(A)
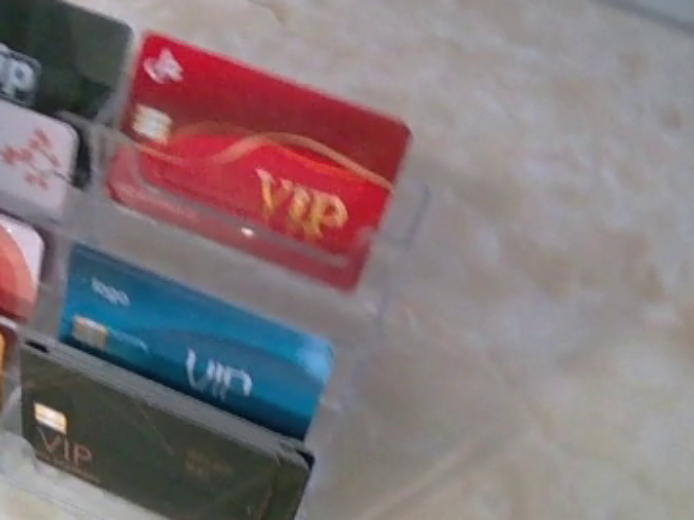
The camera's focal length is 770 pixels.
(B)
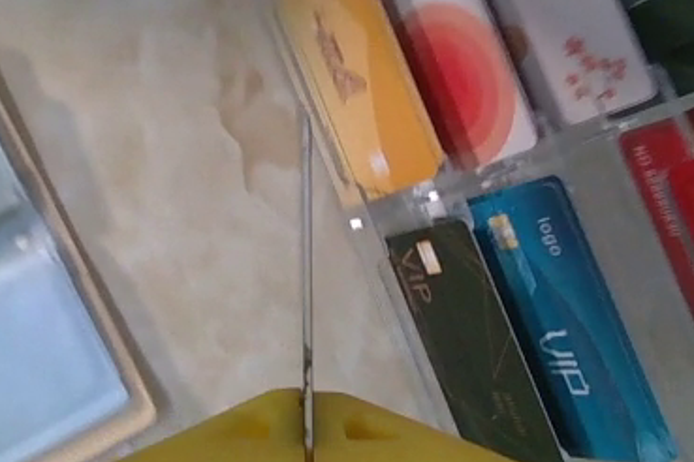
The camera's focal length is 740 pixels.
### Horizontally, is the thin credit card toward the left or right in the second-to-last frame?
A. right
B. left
B.

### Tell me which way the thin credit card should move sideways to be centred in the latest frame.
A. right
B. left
B.

